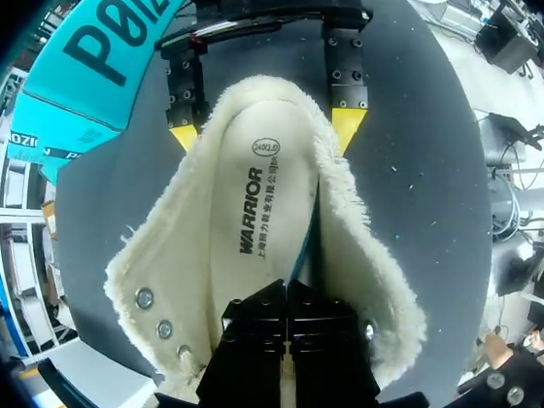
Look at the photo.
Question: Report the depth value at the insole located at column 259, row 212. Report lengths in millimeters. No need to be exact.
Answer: 116 millimetres, roughly.

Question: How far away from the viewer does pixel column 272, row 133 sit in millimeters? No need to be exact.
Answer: It's about 119 millimetres away.

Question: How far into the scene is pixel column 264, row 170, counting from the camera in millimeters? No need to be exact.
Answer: It's about 119 millimetres away.

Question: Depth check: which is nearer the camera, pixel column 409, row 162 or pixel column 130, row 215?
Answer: Pixel column 409, row 162 is in front.

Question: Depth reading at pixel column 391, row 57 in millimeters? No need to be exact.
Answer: 130 millimetres, roughly.

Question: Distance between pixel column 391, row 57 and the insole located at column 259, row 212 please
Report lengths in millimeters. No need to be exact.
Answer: Straight line: 184 millimetres.

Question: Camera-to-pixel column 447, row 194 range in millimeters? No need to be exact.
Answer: I'd say 117 millimetres.

